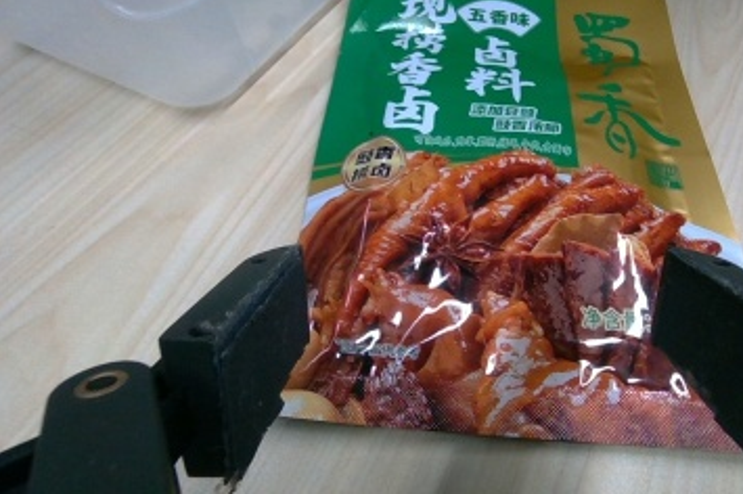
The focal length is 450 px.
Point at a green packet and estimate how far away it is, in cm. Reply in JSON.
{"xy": [513, 172], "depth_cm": 16.9}
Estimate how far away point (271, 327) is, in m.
0.08
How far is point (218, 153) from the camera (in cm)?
18.6
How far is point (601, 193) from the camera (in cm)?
16.5
